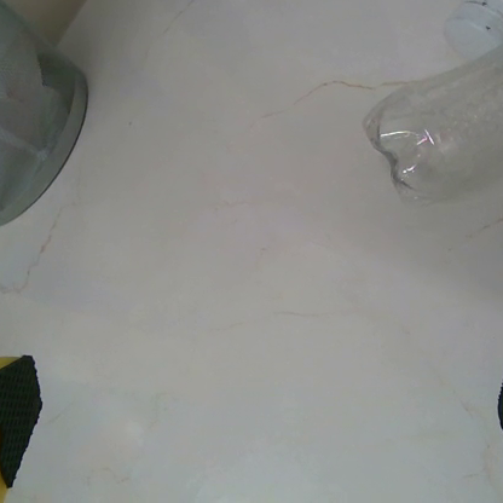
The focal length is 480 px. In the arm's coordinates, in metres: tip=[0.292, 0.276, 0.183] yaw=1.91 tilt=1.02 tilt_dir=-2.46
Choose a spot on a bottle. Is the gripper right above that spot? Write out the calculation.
Bottle: at (449, 128)
Going straight down, the gripper lands at: (434, 423)
Offset right in the image ≈ 0.035 m
Offset up in the image ≈ 0.123 m
Image right, in the arm's axes = (cos(yaw), sin(yaw)) = (cos(1.91), sin(1.91)) = (-0.333, 0.943)
Image up, in the arm's axes = (-sin(yaw), cos(yaw)) = (-0.943, -0.333)
Move = offset right × image right + offset up × image up = 0.035 × (-0.333, 0.943) + 0.123 × (-0.943, -0.333) = (-0.128, -0.008) m
New position = tip + move = (0.292, 0.276) + (-0.128, -0.008) = (0.164, 0.268) m
Distance to move = √((-0.128)² + (-0.008)²) = 0.128 m
Lined up (within 0.02 m)? 0.128 ≥ 0.02, so no
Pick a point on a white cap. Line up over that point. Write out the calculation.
White cap: at (491, 16)
Going straight down, the gripper lands at: (434, 423)
Offset right in the image ≈ 0.066 m
Offset up in the image ≈ 0.193 m
Image right, in the arm's axes = (cos(yaw), sin(yaw)) = (cos(1.91), sin(1.91)) = (-0.333, 0.943)
Image up, in the arm's axes = (-sin(yaw), cos(yaw)) = (-0.943, -0.333)
Move = offset right × image right + offset up × image up = 0.066 × (-0.333, 0.943) + 0.193 × (-0.943, -0.333) = (-0.204, -0.002) m
New position = tip + move = (0.292, 0.276) + (-0.204, -0.002) = (0.088, 0.274) m
Distance to move = √((-0.204)² + (-0.002)²) = 0.204 m
Lined up before the move (within 0.02 m)? 0.204 ≥ 0.02, so no
